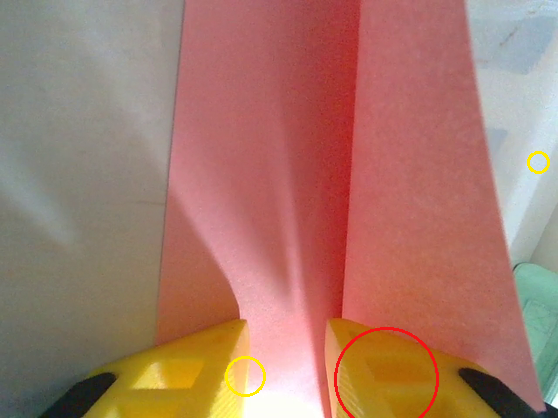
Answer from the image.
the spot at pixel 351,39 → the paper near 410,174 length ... 1.4 inches
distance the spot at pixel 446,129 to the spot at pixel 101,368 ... 3.4 inches
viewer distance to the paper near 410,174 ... 3.2 inches
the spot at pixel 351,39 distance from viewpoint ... 3.2 inches
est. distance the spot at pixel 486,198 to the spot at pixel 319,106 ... 1.7 inches
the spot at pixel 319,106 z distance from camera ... 3.2 inches
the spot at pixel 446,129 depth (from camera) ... 2.9 inches
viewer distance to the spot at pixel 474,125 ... 2.8 inches
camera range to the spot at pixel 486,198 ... 2.8 inches
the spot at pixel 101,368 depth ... 2.6 inches
